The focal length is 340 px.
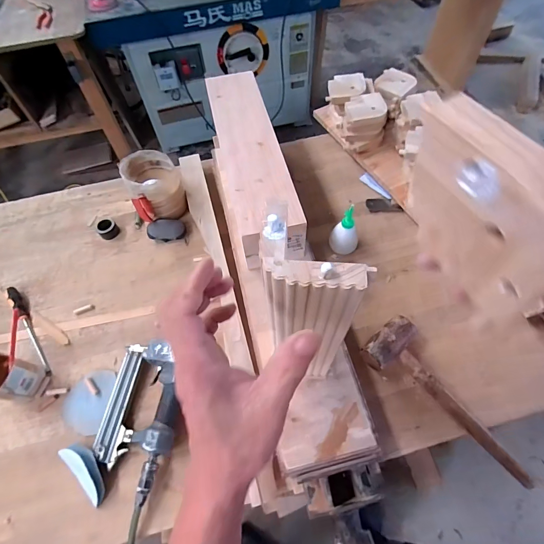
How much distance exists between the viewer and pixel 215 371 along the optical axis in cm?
21.8

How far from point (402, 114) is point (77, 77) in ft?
4.522

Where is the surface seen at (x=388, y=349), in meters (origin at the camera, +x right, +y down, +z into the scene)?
(0.212, 0.142, 0.612)

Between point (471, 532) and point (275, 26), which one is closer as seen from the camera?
point (471, 532)

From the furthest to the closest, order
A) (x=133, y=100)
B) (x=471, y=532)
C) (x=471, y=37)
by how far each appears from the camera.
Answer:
(x=133, y=100) → (x=471, y=37) → (x=471, y=532)

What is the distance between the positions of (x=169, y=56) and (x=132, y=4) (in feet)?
0.699

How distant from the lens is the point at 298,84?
5.715 feet

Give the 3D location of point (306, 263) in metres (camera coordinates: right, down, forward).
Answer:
(0.030, -0.008, 0.291)

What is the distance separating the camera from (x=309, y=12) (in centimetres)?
144.4

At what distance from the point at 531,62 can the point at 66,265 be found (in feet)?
8.874

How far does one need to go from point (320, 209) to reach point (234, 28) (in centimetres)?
113.8

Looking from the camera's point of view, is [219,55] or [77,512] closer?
[77,512]

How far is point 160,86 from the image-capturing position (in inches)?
62.89

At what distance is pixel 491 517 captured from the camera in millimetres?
1149

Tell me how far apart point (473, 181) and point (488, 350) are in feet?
2.114

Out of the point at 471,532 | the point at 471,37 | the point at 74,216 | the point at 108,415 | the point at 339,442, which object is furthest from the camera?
the point at 471,37

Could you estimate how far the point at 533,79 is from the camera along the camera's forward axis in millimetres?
1832

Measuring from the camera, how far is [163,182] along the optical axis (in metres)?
0.758

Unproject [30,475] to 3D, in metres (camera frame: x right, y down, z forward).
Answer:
(-0.408, 0.344, 0.567)

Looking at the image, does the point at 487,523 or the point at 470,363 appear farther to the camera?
the point at 487,523

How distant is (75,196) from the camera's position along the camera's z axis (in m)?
0.890

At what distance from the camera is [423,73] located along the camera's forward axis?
84.14 inches

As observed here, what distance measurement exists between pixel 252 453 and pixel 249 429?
0.017m
